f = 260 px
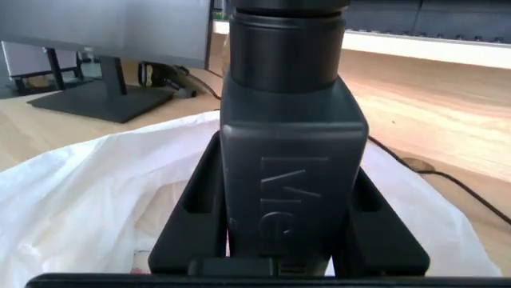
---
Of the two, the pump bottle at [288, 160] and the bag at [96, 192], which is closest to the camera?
Pretty sure it's the pump bottle.
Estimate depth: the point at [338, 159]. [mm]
It's about 62 millimeters away.
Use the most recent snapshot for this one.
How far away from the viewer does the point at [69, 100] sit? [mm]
I'd estimate 549 millimeters.
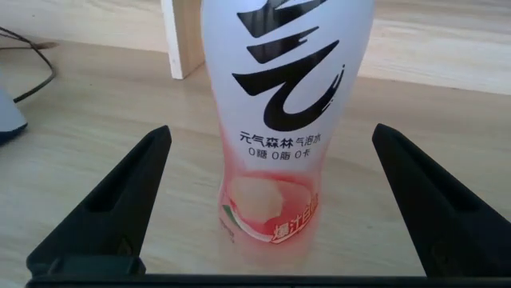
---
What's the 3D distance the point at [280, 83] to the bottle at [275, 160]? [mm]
Roughly 37 millimeters in a straight line.
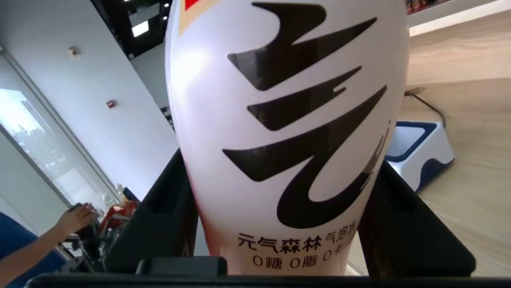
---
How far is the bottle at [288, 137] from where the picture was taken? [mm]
The camera is 61 millimeters from the bottle at [288, 137].
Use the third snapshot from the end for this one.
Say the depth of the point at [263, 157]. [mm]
Looks like 61 millimeters.
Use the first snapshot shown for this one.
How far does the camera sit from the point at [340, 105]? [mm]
It's roughly 63 millimeters from the lens.
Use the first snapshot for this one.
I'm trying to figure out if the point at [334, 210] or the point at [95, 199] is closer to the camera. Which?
The point at [334, 210] is closer.
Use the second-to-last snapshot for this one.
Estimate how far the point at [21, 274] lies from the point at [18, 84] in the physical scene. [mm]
Looks like 337 millimeters.
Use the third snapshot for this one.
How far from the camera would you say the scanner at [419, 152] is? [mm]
379 millimeters, roughly.
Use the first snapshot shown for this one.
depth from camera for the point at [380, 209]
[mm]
Its depth is about 81 millimeters.
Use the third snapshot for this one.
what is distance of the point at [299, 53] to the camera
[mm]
Looks like 54 millimeters.
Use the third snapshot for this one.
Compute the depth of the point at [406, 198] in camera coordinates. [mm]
Its depth is about 87 millimeters.
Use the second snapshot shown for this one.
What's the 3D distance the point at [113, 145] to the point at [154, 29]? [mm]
Estimated: 293 millimeters.
